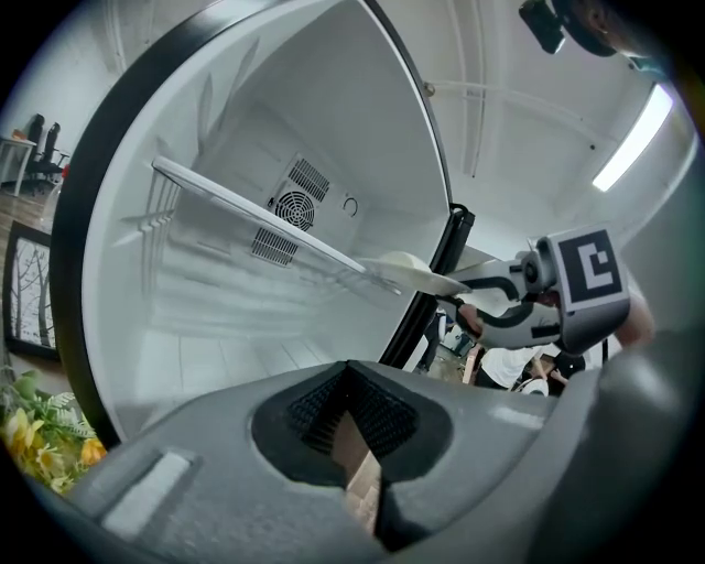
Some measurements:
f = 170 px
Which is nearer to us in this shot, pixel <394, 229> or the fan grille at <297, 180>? The fan grille at <297, 180>.
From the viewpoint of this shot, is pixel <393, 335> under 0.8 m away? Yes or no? Yes.
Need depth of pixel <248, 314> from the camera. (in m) About 0.297 m.
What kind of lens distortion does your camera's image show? Strong fisheye curvature with dark corners
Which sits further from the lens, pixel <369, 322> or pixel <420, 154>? Pixel <369, 322>.
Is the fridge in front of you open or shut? Open
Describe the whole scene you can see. A white-lined fridge compartment with a shelf and a round fan grille on its back wall fills much of the view. To the right, another gripper with a black-and-white square marker holds a pale dish-like object near the shelf. Yellow flowers and greenery are at the lower left, and people are in the background of a white-walled room.
